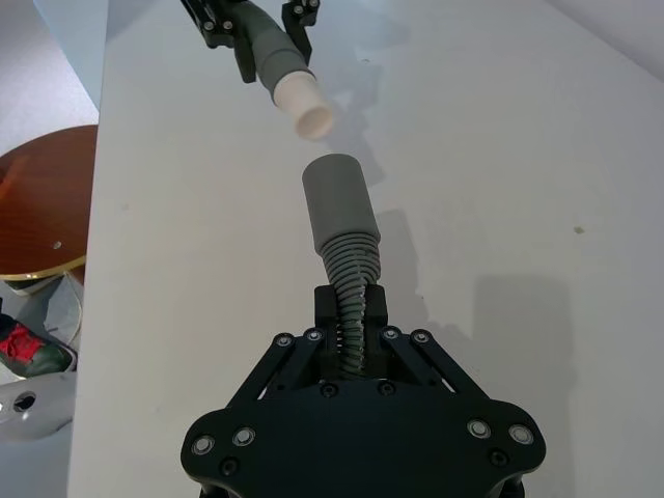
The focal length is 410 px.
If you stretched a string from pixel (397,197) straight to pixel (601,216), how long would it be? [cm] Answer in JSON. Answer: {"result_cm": 11.8}
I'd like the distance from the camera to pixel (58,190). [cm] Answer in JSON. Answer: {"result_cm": 78.2}
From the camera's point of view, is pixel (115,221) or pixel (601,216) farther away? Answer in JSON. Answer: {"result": "pixel (115,221)"}
